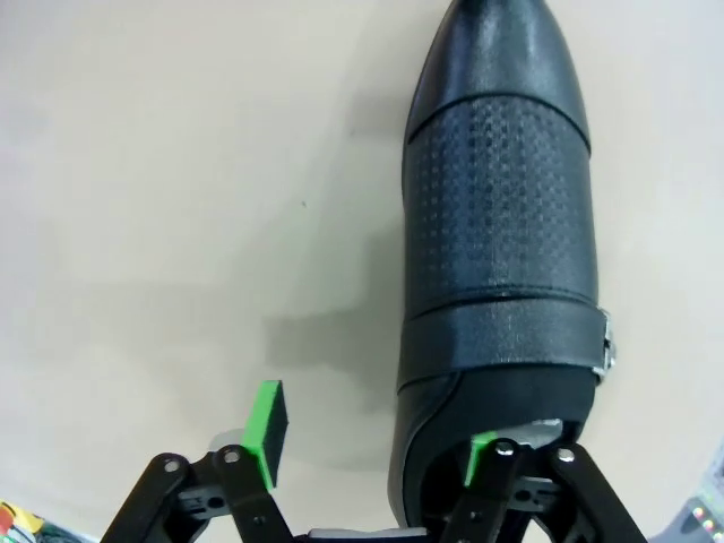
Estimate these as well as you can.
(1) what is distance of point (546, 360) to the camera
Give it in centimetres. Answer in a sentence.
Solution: Measured from the camera, point (546, 360) is 11.6 cm away.
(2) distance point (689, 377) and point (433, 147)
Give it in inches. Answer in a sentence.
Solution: Point (689, 377) and point (433, 147) are 10.5 in apart.
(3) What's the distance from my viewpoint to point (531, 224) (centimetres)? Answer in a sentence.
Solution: Point (531, 224) sits 12.8 cm from the camera.
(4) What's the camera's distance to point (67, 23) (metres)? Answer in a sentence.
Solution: Along the camera's viewing axis, point (67, 23) is 0.150 m out.
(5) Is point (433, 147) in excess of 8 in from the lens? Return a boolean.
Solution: false
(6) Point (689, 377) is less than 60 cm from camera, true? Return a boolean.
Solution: true
